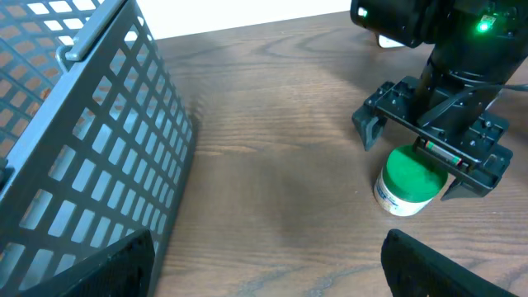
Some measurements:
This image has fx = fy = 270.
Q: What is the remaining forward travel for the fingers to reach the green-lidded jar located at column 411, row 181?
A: It's 180mm.
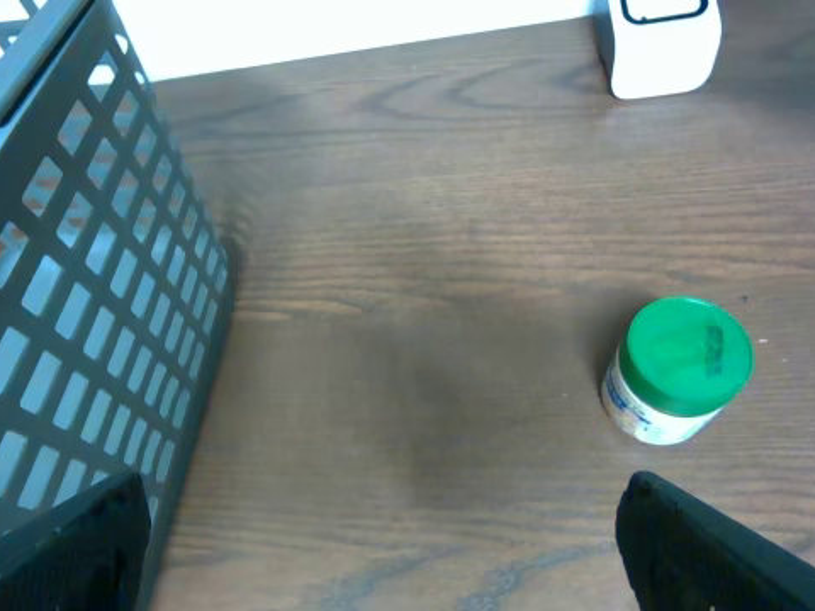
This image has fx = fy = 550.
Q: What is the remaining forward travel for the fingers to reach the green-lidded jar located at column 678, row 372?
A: It's 180mm.
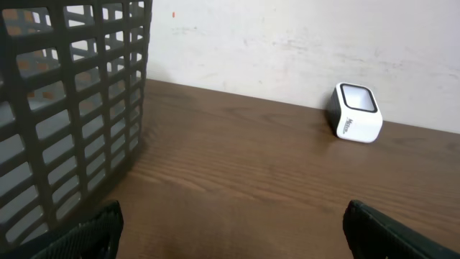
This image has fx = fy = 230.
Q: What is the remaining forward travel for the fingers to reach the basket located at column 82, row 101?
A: It's 107mm.
